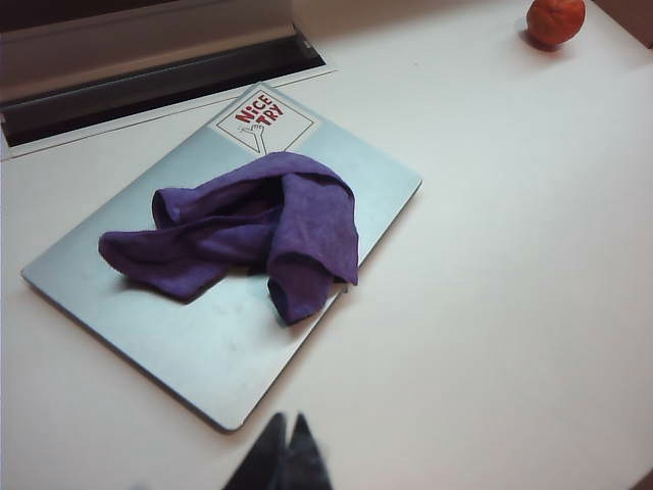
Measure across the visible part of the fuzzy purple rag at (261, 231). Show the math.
True span ≈ 18.5 cm
Edge pixels: (152, 207), (356, 253)
Apparent span = √((356 - 152)² + (253 - 207)²) = 209 px
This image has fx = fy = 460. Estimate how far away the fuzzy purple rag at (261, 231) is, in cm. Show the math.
Distance = focal length × true span / apparent span = 460 × 18.5 / 209 = 40.7 cm
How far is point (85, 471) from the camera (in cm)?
33.9
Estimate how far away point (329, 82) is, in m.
0.594
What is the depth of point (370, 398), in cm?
39.8
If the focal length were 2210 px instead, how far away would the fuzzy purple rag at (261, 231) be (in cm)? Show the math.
Distance = focal length × true span / apparent span = 2210 × 18.5 / 209 = 195.6 cm
